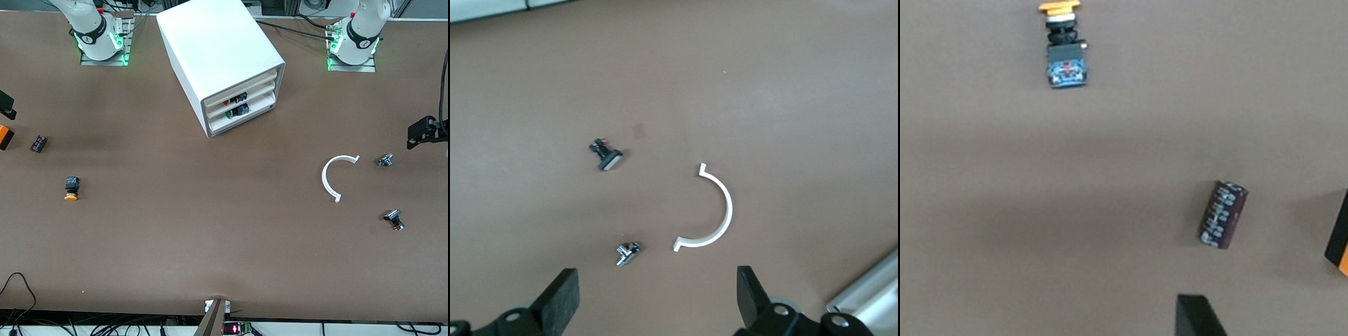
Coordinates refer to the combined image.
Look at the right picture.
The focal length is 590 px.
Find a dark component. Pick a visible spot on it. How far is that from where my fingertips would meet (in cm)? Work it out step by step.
Where the fingertips would meet: pixel (1009, 309), depth ≈ 16.4 cm
Dark component: pixel (1222, 213), depth ≈ 56.3 cm
Forward = object depth − fingertip depth = 56.3 − 16.4 = 39.9 cm
Right of the fingertips ≈ 17.8 cm
Down from the fingertips ≈ 5.4 cm
Total distance = √(forward² + right² + down²) = √(39.9² + 17.8² + 5.4²) = 44.0 cm
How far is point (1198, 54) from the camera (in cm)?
57.0
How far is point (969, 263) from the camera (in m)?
0.597
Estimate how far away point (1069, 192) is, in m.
0.588
